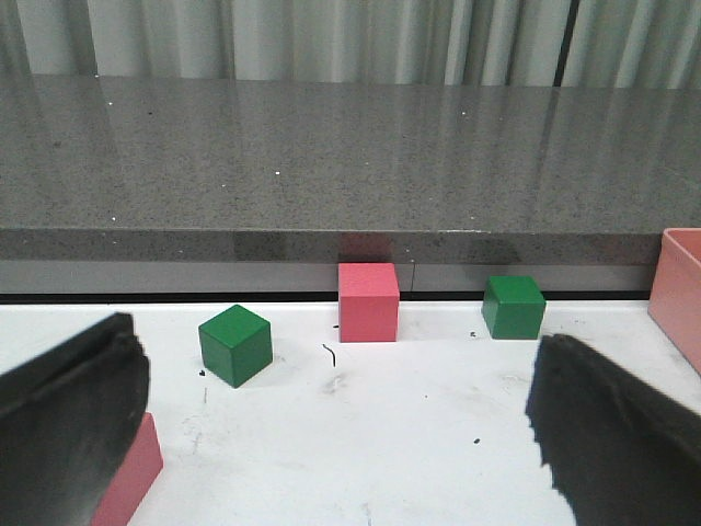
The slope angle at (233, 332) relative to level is 0°.
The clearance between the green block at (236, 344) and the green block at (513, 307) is 22.4 centimetres.
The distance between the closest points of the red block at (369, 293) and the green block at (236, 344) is 7.2 centimetres.
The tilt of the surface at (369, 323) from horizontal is 88°.
